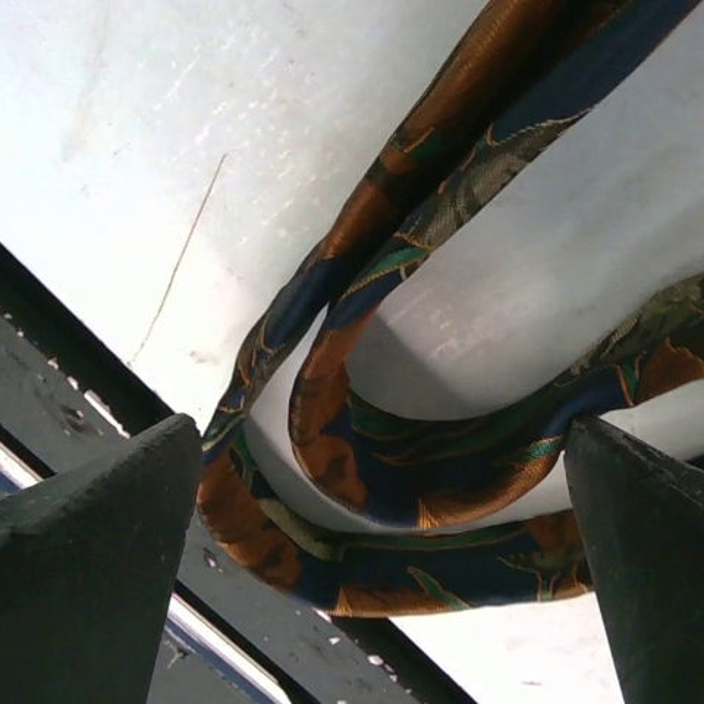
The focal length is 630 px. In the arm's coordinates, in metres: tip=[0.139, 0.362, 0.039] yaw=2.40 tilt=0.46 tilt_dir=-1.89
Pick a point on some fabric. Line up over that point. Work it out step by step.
Fabric: pixel (421, 475)
Spot straight below the gripper: (403, 365)
Error right in the picture ≈ 0.007 m
Error up in the picture ≈ -0.027 m
Picture right, in the arm's axes = (cos(yaw), sin(yaw)) = (cos(2.40), sin(2.40)) = (-0.737, 0.675)
Picture up, in the arm's axes = (-sin(yaw), cos(yaw)) = (-0.675, -0.737)
Move = error right × picture right + error up × picture up = 0.007 × (-0.737, 0.675) + (-0.027) × (-0.675, -0.737) = (0.013, 0.025) m
Goal = tip + move = (0.139, 0.362) + (0.013, 0.025) = (0.152, 0.387) m
Length of the move = √(0.013² + 0.025²) = 0.028 m
Lined up before the move (within 0.02 m)? 0.028 ≥ 0.02, so no
